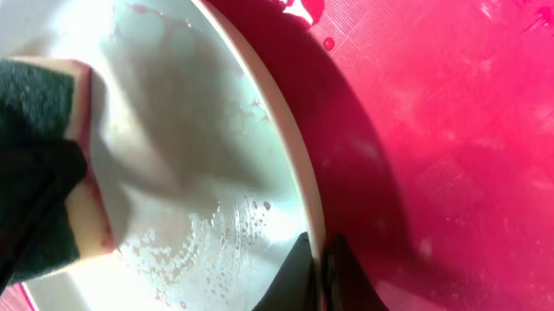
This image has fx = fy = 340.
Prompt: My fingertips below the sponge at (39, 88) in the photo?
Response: yes

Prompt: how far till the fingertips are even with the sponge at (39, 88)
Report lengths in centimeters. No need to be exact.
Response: 5 centimeters

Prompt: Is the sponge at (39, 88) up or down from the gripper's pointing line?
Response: up

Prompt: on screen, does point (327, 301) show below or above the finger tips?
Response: below

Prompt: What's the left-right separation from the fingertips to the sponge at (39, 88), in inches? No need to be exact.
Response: left by 4 inches

